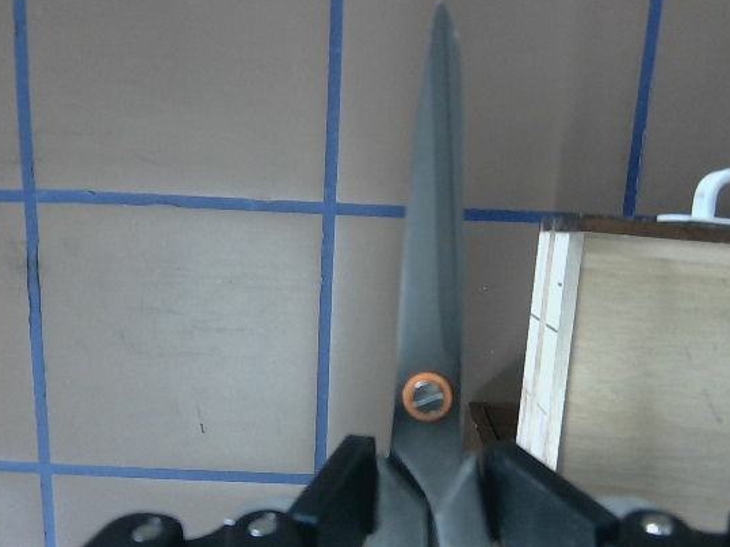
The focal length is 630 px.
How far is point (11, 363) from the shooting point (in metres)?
0.533

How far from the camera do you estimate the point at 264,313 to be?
1.708 feet

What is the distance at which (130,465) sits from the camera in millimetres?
543

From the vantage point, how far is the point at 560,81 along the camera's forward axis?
48.9 cm

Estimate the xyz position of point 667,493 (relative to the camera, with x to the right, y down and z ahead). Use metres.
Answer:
(0.179, 0.130, 0.364)

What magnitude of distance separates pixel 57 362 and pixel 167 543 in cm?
48.6

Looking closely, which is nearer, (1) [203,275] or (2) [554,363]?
(2) [554,363]

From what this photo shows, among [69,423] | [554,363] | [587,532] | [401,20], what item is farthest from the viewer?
[69,423]

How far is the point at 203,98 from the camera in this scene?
1.632 feet

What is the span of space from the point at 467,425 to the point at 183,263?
0.881 feet

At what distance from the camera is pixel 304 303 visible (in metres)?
0.518

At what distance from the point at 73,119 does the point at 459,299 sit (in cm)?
45.7

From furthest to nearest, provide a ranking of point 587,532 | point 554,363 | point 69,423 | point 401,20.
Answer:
point 69,423, point 401,20, point 554,363, point 587,532

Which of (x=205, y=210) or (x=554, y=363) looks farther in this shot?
(x=205, y=210)

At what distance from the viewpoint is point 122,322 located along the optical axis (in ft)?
1.723

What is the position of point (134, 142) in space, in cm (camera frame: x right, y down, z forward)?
(-18.3, -10.4, 50.4)

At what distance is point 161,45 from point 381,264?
242mm

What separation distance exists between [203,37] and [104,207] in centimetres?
15.7

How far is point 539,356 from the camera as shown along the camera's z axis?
1.298 feet

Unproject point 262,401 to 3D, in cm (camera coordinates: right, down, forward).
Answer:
(-8.7, 10.8, 53.1)

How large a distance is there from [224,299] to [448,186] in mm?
399

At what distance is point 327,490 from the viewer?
12.4cm

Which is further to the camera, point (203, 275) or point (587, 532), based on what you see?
point (203, 275)
